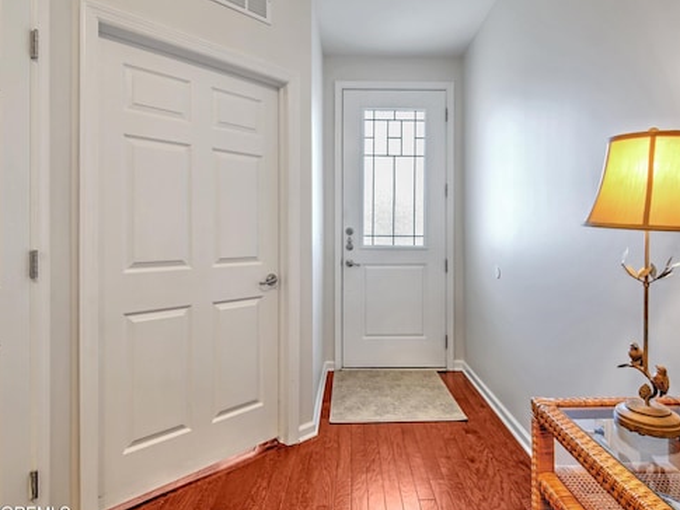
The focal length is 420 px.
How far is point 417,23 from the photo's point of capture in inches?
118

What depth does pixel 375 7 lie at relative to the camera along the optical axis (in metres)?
2.82

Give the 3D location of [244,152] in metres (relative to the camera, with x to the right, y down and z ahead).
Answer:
(-0.48, -0.53, 2.22)

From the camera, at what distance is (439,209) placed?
358 cm

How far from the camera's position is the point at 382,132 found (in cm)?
359

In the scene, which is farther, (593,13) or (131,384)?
(131,384)

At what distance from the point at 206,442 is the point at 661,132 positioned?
2192 millimetres

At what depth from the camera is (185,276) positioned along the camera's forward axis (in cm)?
203

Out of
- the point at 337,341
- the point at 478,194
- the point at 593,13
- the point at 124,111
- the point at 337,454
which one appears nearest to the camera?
the point at 593,13

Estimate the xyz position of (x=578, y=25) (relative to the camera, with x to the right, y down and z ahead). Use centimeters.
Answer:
(100, -96, 166)

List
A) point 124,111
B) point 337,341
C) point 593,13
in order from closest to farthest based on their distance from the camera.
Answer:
point 593,13, point 124,111, point 337,341

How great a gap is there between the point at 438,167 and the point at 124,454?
2.89 m

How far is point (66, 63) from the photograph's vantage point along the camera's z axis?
1614 millimetres

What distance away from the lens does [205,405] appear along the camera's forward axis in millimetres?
2136

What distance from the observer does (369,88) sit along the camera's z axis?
3.57 m

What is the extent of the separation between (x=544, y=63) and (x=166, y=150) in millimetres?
1832

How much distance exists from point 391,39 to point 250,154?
5.87 ft

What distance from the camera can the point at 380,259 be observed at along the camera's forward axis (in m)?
3.62

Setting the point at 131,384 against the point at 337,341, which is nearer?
the point at 131,384

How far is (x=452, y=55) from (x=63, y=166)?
3051mm

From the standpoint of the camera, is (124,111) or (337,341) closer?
(124,111)

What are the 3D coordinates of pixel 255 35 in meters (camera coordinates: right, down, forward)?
(-0.42, -1.12, 2.18)

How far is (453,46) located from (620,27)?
2174 millimetres
